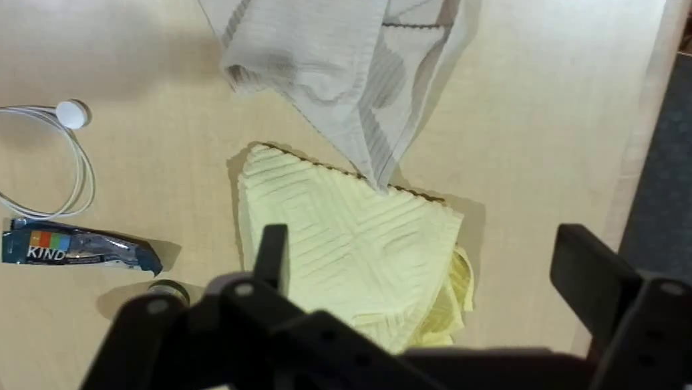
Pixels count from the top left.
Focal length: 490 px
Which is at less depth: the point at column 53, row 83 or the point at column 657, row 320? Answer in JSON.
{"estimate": "point at column 657, row 320"}
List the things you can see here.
Yellow cloth, pale grey cloth, white cable, KIND wrapper, small round object, table, black gripper
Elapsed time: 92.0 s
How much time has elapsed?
92.0 s
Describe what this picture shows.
A black gripper is above a light wooden table holding a yellow cloth, a pale grey cloth, a white cable with a round end, and a KIND wrapper.
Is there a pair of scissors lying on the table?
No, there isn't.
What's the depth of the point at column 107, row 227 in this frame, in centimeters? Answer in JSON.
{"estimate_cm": 51.9}
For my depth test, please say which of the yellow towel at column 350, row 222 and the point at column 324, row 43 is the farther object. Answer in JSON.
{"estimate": "yellow towel at column 350, row 222"}
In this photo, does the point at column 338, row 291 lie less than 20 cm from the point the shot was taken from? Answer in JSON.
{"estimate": false}
